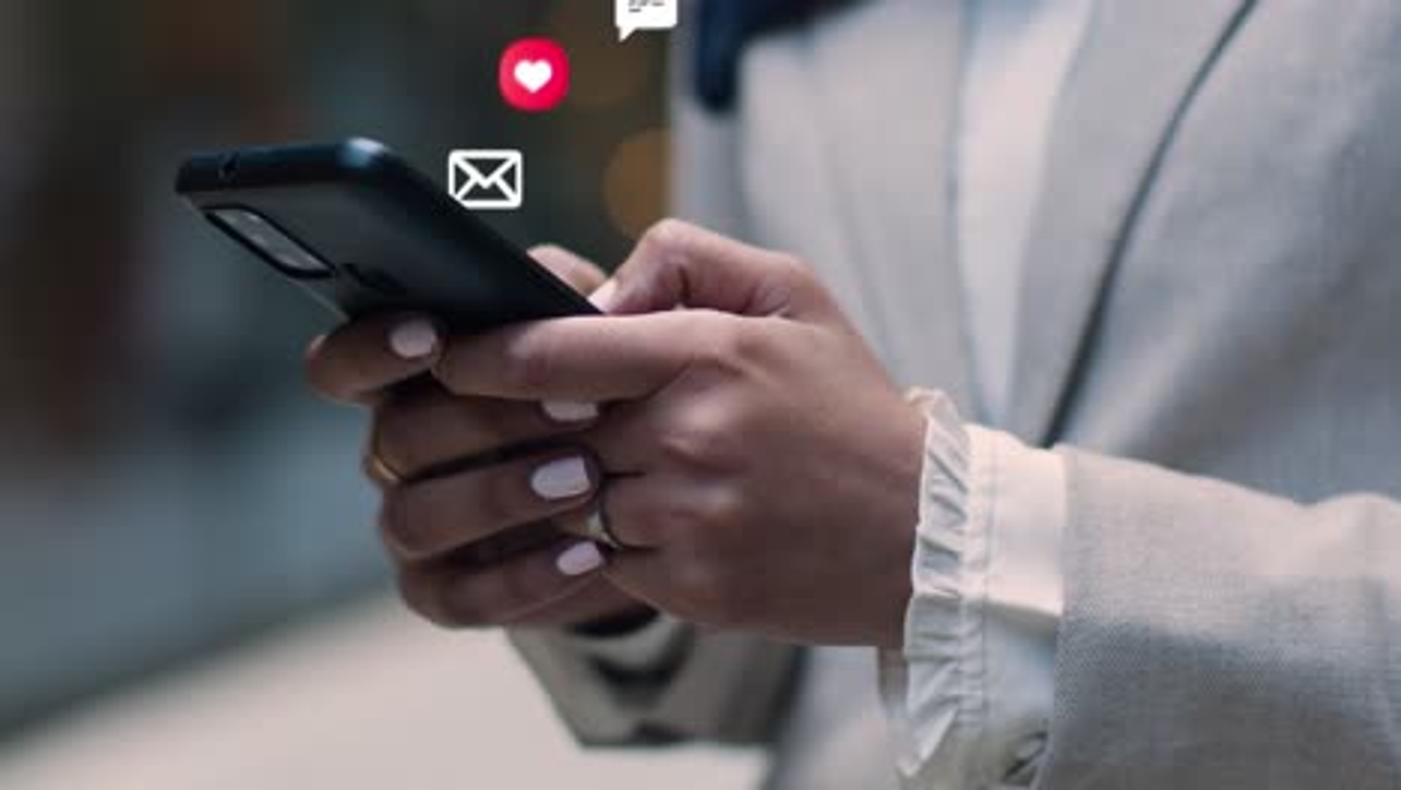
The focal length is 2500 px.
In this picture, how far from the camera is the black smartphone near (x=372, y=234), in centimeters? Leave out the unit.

68.0

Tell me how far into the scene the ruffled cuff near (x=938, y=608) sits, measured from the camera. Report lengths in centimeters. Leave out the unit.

71.9

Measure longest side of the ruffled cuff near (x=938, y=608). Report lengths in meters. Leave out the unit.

0.105

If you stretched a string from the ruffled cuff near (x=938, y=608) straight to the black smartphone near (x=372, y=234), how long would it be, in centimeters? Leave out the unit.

19.4

